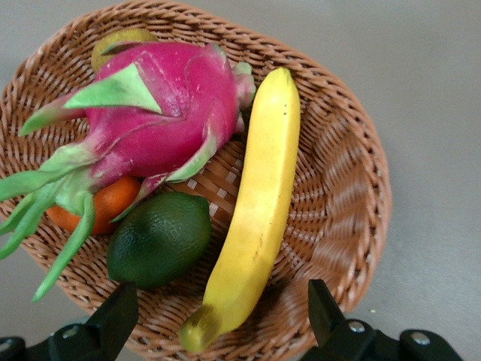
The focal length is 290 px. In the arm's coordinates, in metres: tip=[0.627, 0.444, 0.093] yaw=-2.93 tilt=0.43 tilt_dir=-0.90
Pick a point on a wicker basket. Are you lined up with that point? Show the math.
Wicker basket: at (334, 236)
Where the gripper would land: (231, 284)
Offset right in the image ≈ 0.069 m
Offset up in the image ≈ 0.030 m
Image right, in the arm's axes = (cos(yaw), sin(yaw)) = (cos(-2.93), sin(-2.93)) = (-0.978, -0.210)
Image up, in the arm's axes = (-sin(yaw), cos(yaw)) = (0.210, -0.978)
Move = offset right * image right + offset up * image up = 0.069 * (-0.978, -0.210) + 0.030 * (0.210, -0.978) = (-0.061, -0.044) m
Goal = tip + move = (0.627, 0.444) + (-0.061, -0.044) = (0.566, 0.400) m
Length of the move = sqrt((-0.061)^2 + (-0.044)^2) = 0.075 m
Lined up (within 0.02 m)? 0.075 >= 0.02, so no
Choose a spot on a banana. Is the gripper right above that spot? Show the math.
Banana: at (241, 272)
Where the gripper would land: (231, 284)
Offset right in the image ≈ 0.006 m
Offset up in the image ≈ 0.007 m
Image right, in the arm's axes = (cos(yaw), sin(yaw)) = (cos(-2.93), sin(-2.93)) = (-0.978, -0.210)
Image up, in the arm's axes = (-sin(yaw), cos(yaw)) = (0.210, -0.978)
Move = offset right * image right + offset up * image up = 0.006 * (-0.978, -0.210) + 0.007 * (0.210, -0.978) = (-0.004, -0.008) m
Goal = tip + move = (0.627, 0.444) + (-0.004, -0.008) = (0.623, 0.436) m
Length of the move = sqrt((-0.004)^2 + (-0.008)^2) = 0.009 m
Lined up (within 0.02 m)? 0.009 < 0.02, so yes
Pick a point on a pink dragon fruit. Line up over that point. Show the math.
Pink dragon fruit: at (162, 104)
Where the gripper would land: (231, 284)
Offset right in the image ≈ -0.036 m
Offset up in the image ≈ 0.110 m
Image right, in the arm's axes = (cos(yaw), sin(yaw)) = (cos(-2.93), sin(-2.93)) = (-0.978, -0.210)
Image up, in the arm's axes = (-sin(yaw), cos(yaw)) = (0.210, -0.978)
Move = offset right * image right + offset up * image up = -0.036 * (-0.978, -0.210) + 0.110 * (0.210, -0.978) = (0.058, -0.100) m
Goal = tip + move = (0.627, 0.444) + (0.058, -0.100) = (0.685, 0.344) m
Length of the move = sqrt(0.058^2 + (-0.100)^2) = 0.116 m
Lined up before moving (within 0.02 m)? 0.116 >= 0.02, so no
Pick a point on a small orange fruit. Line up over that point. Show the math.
Small orange fruit: at (116, 197)
Where the gripper would land: (231, 284)
Offset right in the image ≈ -0.088 m
Offset up in the image ≈ 0.061 m
Image right, in the arm's axes = (cos(yaw), sin(yaw)) = (cos(-2.93), sin(-2.93)) = (-0.978, -0.210)
Image up, in the arm's axes = (-sin(yaw), cos(yaw)) = (0.210, -0.978)
Move = offset right * image right + offset up * image up = -0.088 * (-0.978, -0.210) + 0.061 * (0.210, -0.978) = (0.099, -0.041) m
Goal = tip + move = (0.627, 0.444) + (0.099, -0.041) = (0.726, 0.403) m
Length of the move = sqrt(0.099^2 + (-0.041)^2) = 0.107 m
Lined up before moving (within 0.02 m)? 0.107 >= 0.02, so no
